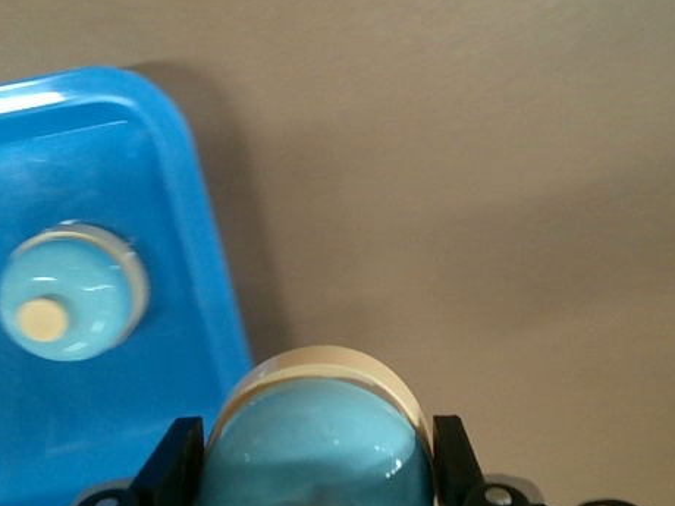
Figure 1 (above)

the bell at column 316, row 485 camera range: 12.2 cm.
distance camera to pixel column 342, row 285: 28.8 cm.
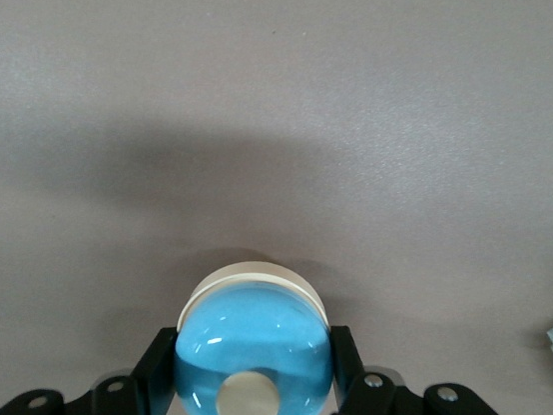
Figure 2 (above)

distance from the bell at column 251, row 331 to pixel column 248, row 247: 5.5 cm.
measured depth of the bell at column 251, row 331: 12.4 cm.
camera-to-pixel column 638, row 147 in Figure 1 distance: 26.9 cm.
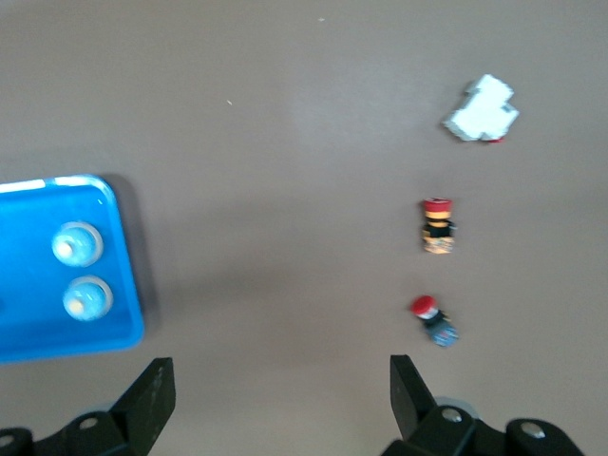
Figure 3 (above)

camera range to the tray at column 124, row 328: 56.2 cm.
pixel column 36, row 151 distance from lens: 52.2 cm.
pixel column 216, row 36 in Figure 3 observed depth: 49.5 cm.
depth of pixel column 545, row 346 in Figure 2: 17.7 cm.
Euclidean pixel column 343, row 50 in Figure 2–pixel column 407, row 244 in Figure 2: 8.9 cm.
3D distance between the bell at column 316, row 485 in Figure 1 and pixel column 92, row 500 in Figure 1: 4.5 cm.
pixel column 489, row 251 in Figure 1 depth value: 28.4 cm.
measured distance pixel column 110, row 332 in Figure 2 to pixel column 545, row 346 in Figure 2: 20.2 cm.
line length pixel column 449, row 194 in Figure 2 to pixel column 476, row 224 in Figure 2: 1.9 cm.
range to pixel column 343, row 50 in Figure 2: 16.2 cm.
